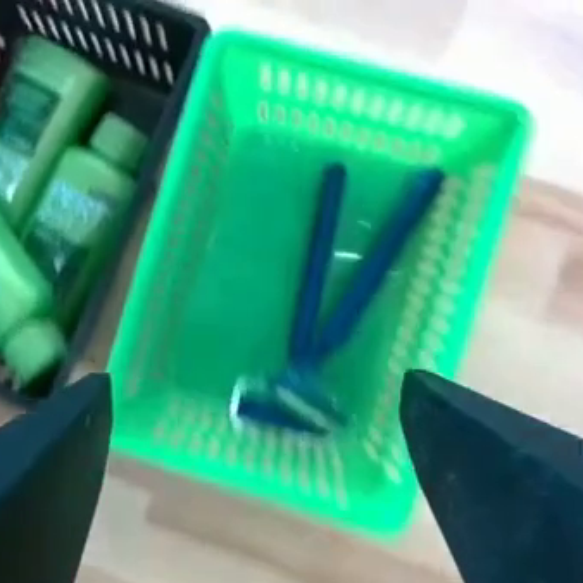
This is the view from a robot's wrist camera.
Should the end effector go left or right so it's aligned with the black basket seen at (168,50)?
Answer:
left
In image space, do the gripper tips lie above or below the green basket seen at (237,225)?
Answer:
below
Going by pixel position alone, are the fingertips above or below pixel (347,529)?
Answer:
above
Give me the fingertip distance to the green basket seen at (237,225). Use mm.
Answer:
about 149 millimeters
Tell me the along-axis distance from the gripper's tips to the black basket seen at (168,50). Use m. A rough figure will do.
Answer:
about 0.14 meters
